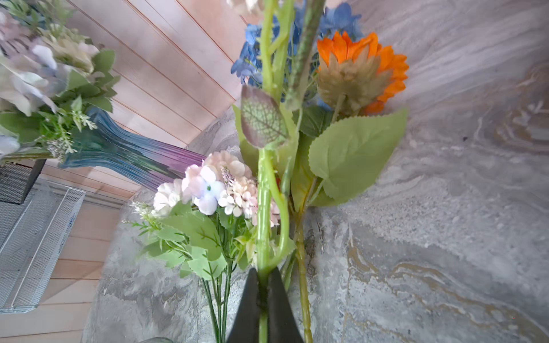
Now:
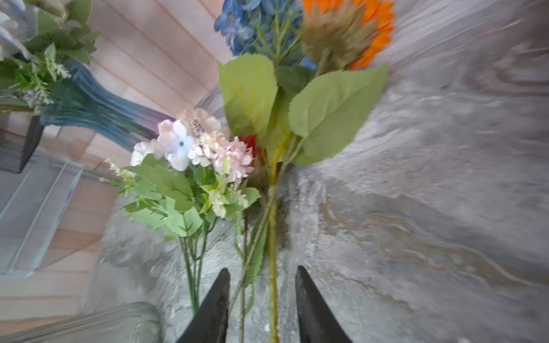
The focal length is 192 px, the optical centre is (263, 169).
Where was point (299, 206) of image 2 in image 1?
[325, 248]
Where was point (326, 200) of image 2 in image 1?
[354, 243]
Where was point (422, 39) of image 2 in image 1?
[436, 89]
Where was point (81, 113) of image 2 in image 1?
[98, 154]
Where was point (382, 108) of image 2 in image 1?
[403, 153]
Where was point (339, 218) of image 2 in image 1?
[369, 264]
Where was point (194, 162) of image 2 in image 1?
[226, 211]
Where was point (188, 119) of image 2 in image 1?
[214, 163]
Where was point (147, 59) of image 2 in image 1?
[155, 89]
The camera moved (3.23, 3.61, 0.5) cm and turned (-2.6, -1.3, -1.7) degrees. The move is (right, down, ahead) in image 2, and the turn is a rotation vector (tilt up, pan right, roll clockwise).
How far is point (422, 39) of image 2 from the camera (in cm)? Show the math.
In image 1: (436, 89)
Lens distortion: small, but non-square pixels can throw off triangulation
Depth by eye: about 18.4 cm
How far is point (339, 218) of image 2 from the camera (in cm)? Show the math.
In image 1: (369, 264)
Lens distortion: small, but non-square pixels can throw off triangulation
Depth by eye: about 17.8 cm
